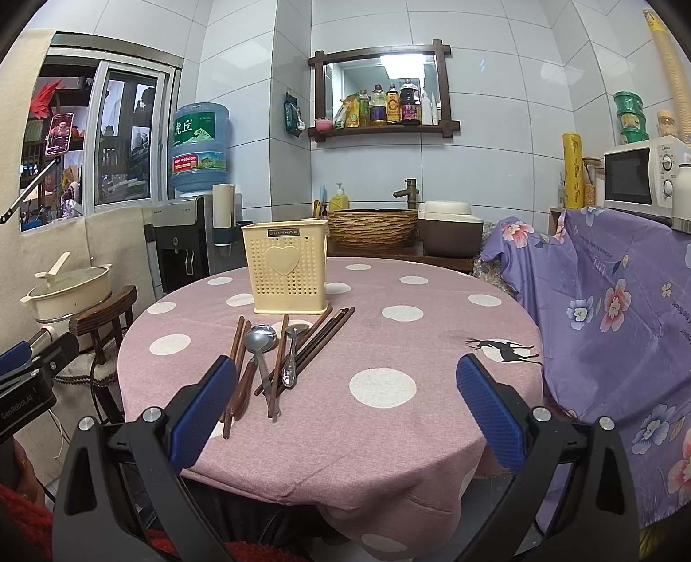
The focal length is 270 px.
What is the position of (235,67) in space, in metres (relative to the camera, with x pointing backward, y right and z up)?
(-0.939, -0.535, 1.037)

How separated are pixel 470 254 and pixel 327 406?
0.773 meters

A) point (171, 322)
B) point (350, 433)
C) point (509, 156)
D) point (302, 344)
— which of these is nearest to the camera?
point (350, 433)

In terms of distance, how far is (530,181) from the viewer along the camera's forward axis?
1070mm

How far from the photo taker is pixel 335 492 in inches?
6.14

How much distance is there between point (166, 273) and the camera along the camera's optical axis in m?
1.032

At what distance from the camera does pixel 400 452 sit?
0.186 m

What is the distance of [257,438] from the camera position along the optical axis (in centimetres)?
20.2

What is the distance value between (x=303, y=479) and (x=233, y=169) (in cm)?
123.7

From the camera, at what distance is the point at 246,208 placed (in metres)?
1.130

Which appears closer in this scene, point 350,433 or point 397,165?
point 350,433

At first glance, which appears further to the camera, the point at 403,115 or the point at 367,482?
the point at 403,115

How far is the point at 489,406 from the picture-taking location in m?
0.077

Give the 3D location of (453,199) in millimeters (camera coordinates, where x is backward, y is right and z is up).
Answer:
(-1231, 532, 402)

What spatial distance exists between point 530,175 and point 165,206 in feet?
5.532

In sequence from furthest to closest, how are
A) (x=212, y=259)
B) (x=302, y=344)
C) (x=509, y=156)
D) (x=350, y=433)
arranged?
(x=509, y=156), (x=212, y=259), (x=302, y=344), (x=350, y=433)

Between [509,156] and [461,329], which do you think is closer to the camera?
[461,329]

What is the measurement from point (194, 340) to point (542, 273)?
3.122 feet

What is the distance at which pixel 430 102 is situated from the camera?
3.443 ft

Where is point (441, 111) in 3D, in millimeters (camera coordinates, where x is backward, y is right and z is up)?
(-1081, 466, 823)

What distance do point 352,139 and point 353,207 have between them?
14.49 inches

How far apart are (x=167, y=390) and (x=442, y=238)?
2.749 feet

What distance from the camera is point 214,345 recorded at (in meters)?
0.358
